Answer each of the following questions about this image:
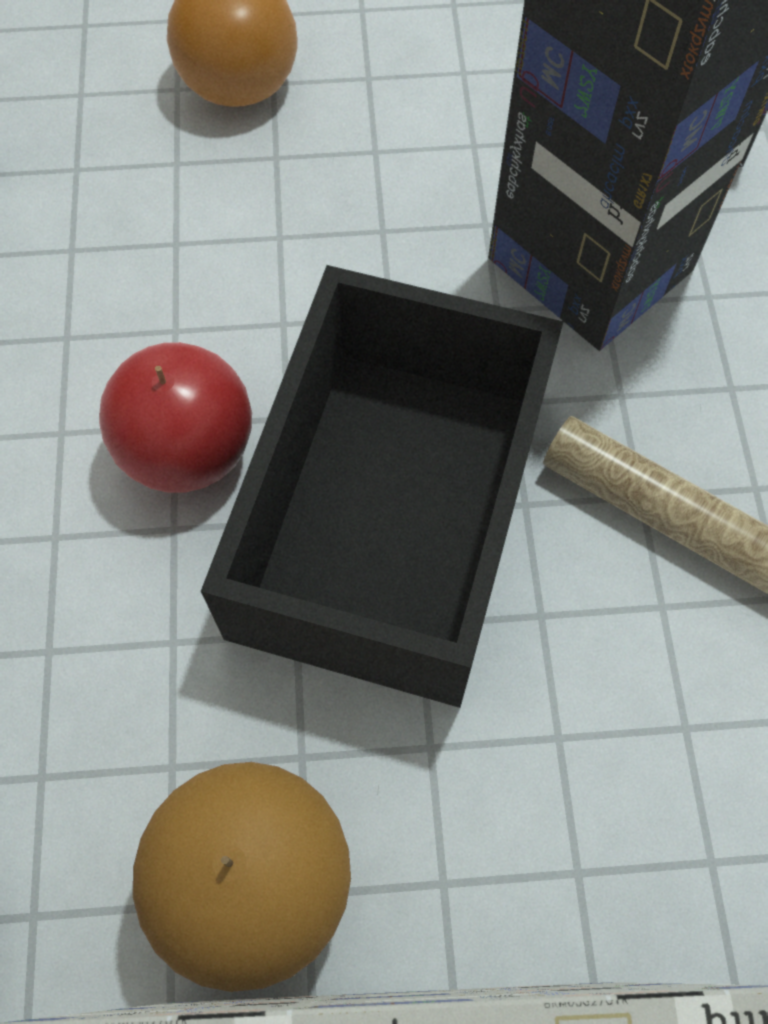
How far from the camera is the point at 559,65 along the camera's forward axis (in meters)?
0.39

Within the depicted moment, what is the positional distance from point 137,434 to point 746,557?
0.26 m

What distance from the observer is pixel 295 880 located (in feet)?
1.11

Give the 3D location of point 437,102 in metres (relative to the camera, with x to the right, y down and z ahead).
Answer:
(0.029, -0.221, 0.563)

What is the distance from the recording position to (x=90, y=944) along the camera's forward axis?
39.2cm

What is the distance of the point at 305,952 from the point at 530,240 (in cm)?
31.7

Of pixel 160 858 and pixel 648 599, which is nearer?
pixel 160 858

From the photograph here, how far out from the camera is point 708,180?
1.423ft

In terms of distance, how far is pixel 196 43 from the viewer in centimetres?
51.4

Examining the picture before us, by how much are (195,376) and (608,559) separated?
19.3cm

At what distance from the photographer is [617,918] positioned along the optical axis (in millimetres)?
395

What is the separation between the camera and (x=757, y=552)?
16.93 inches

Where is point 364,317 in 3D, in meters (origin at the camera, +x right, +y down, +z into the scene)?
(-0.009, -0.086, 0.459)

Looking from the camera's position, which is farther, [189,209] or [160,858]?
[189,209]

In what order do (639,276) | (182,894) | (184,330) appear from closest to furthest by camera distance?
(182,894) → (639,276) → (184,330)

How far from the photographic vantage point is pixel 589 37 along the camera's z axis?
1.213ft

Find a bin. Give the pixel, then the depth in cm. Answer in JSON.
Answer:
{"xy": [384, 485], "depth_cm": 46.6}

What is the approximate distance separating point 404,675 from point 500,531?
0.224 ft
